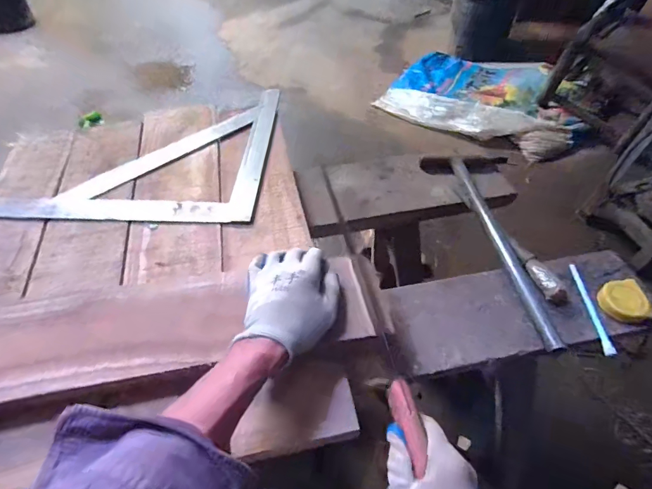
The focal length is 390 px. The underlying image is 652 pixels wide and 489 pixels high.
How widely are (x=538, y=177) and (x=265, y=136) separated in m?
1.142

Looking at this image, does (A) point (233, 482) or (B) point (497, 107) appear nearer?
(A) point (233, 482)

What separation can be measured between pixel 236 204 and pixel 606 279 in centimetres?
56.0

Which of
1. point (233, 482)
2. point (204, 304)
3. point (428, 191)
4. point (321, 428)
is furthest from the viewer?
point (428, 191)

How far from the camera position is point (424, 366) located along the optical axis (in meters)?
0.501

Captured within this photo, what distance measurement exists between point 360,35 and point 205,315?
1.909 m

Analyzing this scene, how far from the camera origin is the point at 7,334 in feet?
1.492

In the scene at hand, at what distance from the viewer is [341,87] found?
6.650 feet

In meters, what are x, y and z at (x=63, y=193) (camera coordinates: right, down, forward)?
(-0.443, -0.086, 0.665)

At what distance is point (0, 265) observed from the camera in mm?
572

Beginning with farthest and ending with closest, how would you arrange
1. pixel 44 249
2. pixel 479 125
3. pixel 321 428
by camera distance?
pixel 479 125, pixel 44 249, pixel 321 428

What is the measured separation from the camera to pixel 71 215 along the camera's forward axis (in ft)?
2.076

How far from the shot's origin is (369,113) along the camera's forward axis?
1.695 meters

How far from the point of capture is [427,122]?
1607mm

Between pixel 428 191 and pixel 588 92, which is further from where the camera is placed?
pixel 588 92

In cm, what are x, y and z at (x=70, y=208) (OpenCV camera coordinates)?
(-41.6, -5.9, 64.2)

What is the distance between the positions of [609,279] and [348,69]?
1.755 metres

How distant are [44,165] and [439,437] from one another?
77.2 centimetres

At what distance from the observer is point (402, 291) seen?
22.72 inches

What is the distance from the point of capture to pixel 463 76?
177.2 cm

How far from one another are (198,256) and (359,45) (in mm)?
1782

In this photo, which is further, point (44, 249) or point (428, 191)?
point (428, 191)

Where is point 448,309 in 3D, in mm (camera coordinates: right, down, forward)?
(173, 92, 556)
